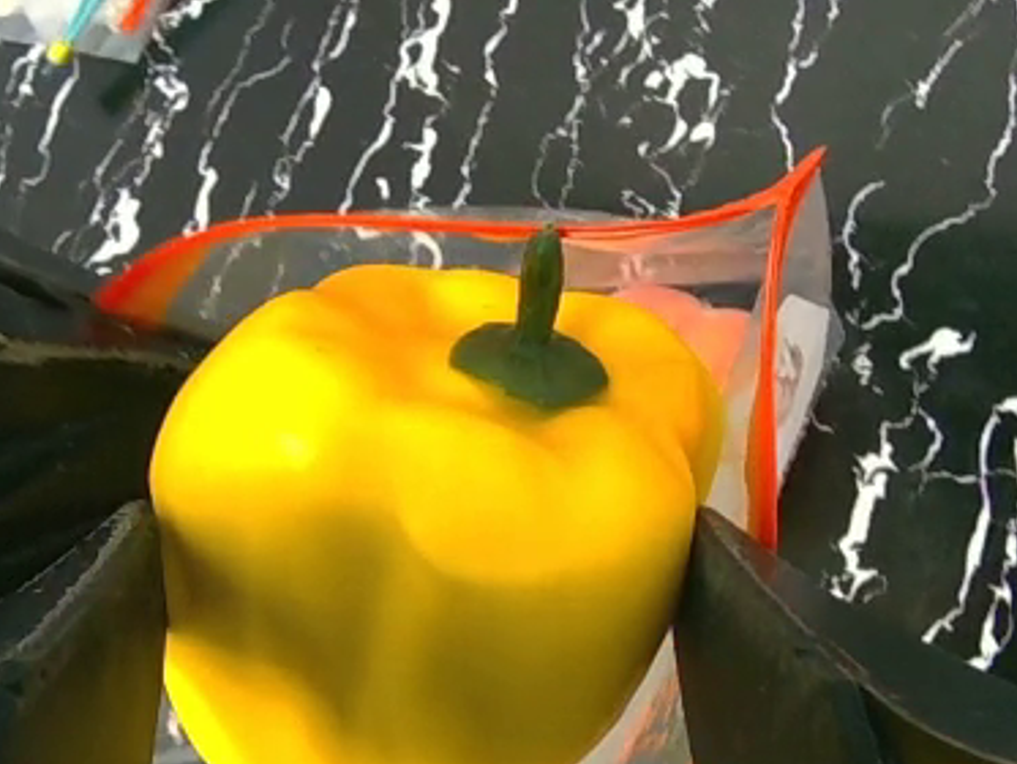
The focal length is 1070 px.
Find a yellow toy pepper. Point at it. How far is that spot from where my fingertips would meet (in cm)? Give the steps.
Where the fingertips would meet: pixel (426, 536), depth ≈ 14.9 cm
Yellow toy pepper: pixel (423, 495), depth ≈ 12.2 cm
Forward = object depth − fingertip depth = 12.2 − 14.9 = -2.7 cm
Right of the fingertips ≈ 0.0 cm
Down from the fingertips ≈ -0.8 cm
Straight-line distance = √(forward² + right² + down²) = √((-2.7)² + 0.0² + (-0.8)²) = 2.8 cm
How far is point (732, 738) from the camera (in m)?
0.119
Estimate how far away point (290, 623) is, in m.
0.131
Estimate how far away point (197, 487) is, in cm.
13.1
